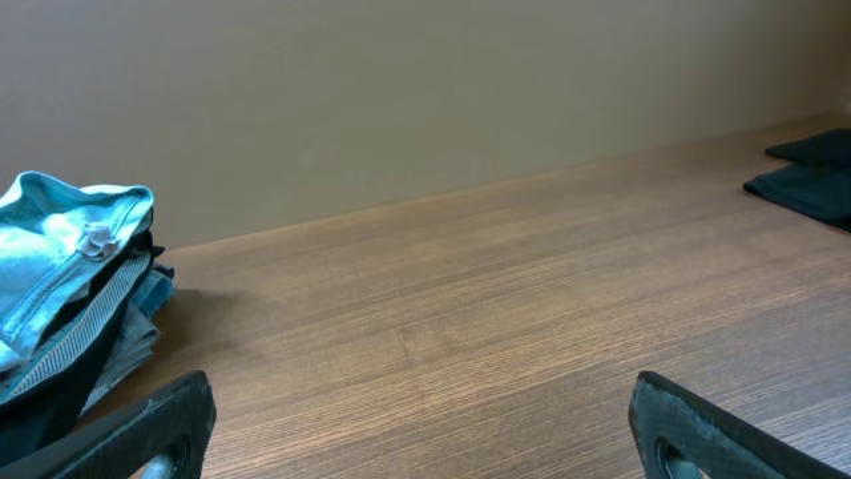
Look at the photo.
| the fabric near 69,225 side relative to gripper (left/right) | left |
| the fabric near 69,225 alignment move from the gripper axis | 0.265 metres left and 0.057 metres down |
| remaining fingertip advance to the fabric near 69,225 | 0.218 metres |
